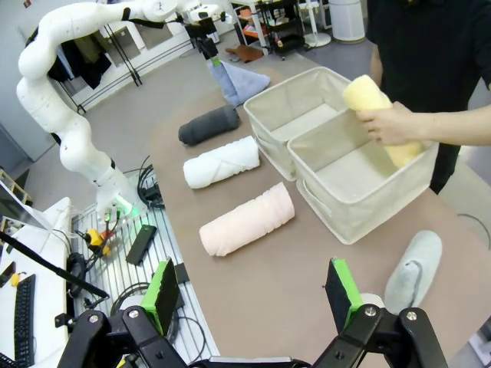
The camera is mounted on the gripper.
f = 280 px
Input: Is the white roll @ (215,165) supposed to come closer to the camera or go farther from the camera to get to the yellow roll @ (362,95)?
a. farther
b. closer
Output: b
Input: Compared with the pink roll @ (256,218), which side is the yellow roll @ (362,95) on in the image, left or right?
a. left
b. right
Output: b
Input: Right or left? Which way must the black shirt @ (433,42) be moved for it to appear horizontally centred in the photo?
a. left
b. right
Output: a
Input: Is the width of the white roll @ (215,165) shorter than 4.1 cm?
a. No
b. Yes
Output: a
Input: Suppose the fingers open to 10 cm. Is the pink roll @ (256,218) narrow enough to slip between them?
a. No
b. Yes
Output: b
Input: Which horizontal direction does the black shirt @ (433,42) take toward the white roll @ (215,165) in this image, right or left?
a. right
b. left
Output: b
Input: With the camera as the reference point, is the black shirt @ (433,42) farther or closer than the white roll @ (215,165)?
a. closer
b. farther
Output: a
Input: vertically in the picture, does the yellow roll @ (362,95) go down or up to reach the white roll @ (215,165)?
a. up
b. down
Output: b
